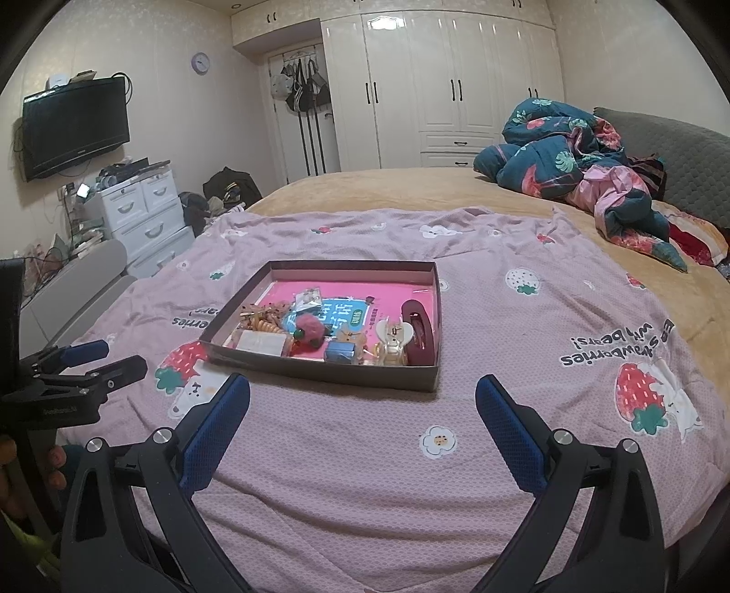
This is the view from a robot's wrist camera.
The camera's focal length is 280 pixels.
Question: Find the depth of the pink pompom at (310, 328). I need it in centimetres. Return JSON.
Answer: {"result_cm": 34.5}

Question: Looking from the camera, how much further away is point (473, 70) than point (414, 410) (centimetres)? Return JSON.
Answer: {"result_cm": 153.2}

Question: If I'm looking through this camera, how far away is the blue cube at (340, 352) (centimetres)? Return JSON.
Answer: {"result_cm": 28.6}

Question: what's the real distance the blue cube at (340, 352) to the shallow brown box at (319, 371)
I need it in centimetres. Return JSON.
Answer: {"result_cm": 3.4}

Question: Can you measure point (295, 248) to the pink pompom at (310, 328) (centimetres)? Return JSON.
Answer: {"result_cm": 31.2}

Question: How far is point (388, 126) from me, looking through this camera (centimetres)? Return JSON.
Answer: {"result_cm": 227.7}

Question: camera to the shallow brown box at (319, 371) distance pls
I need it in centimetres. Return JSON.
Answer: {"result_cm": 29.5}

Question: Not the pixel distance, the real one: how far is point (425, 129) from point (414, 410) (centimetres)? Return JSON.
Answer: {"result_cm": 267.4}

